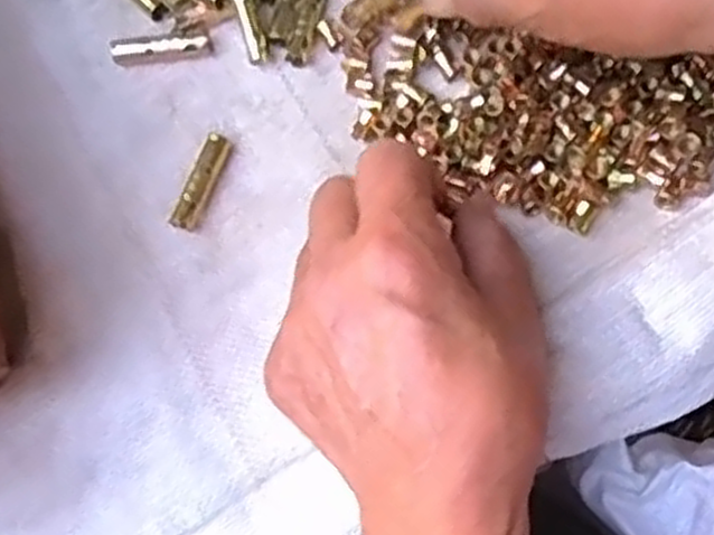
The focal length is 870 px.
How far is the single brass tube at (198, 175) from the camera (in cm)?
33.7
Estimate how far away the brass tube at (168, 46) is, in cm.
35.3
